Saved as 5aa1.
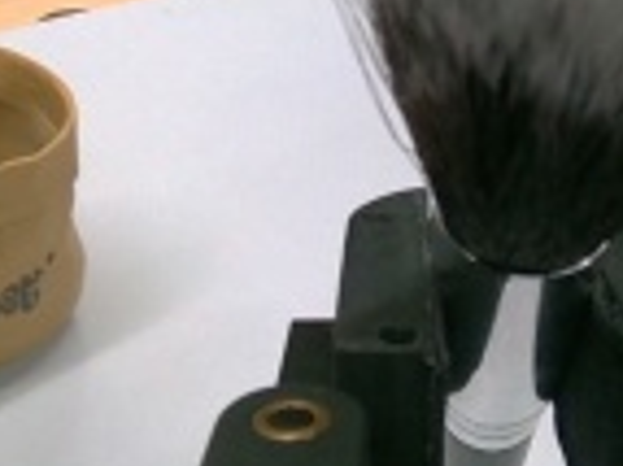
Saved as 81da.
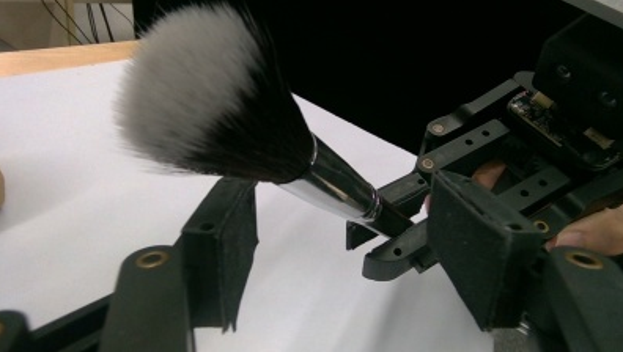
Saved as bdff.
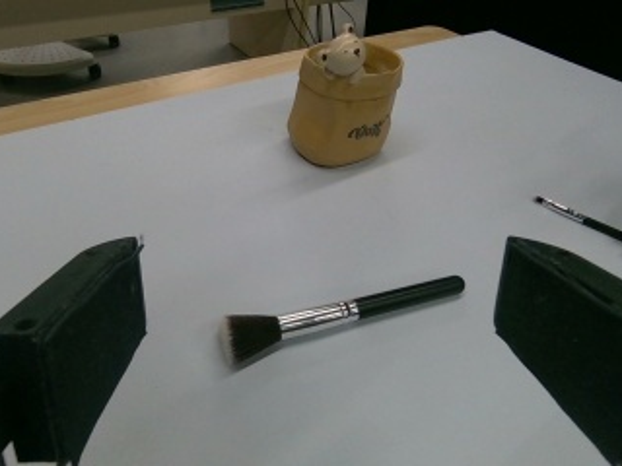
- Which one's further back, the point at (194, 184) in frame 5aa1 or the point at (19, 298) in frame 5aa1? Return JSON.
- {"result": "point at (194, 184) in frame 5aa1"}
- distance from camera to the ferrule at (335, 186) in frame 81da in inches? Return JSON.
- {"result_in": 3.0}
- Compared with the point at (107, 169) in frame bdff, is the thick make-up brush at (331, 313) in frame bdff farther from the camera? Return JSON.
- {"result": false}
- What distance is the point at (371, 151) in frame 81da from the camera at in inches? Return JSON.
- {"result_in": 17.5}
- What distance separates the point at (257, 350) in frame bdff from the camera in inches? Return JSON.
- {"result_in": 8.4}
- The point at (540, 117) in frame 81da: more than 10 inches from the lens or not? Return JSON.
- {"result": false}
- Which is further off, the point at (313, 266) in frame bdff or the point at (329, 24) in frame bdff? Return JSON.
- {"result": "point at (329, 24) in frame bdff"}
